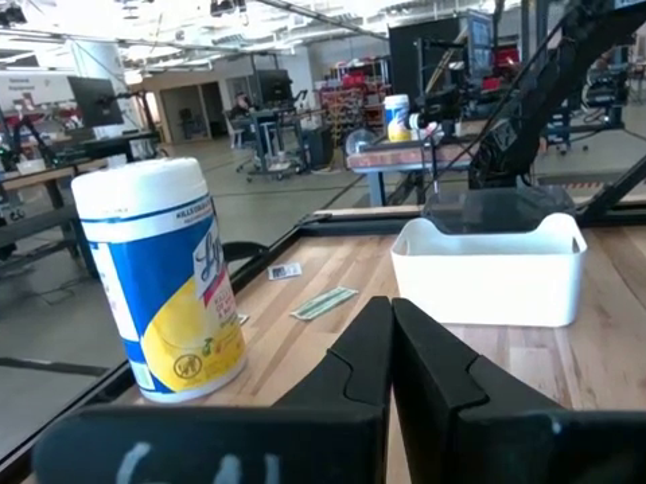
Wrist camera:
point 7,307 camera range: 3.11 meters.
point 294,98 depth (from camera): 4.98 meters.
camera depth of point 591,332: 0.40 meters.
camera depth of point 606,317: 0.41 meters.
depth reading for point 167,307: 0.37 meters.
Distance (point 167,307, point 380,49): 5.18 meters.
